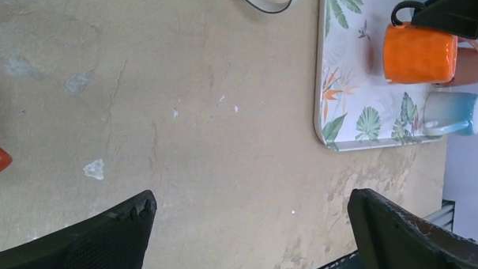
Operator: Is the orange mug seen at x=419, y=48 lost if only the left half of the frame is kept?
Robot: yes
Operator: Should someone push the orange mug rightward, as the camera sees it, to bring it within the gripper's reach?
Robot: no
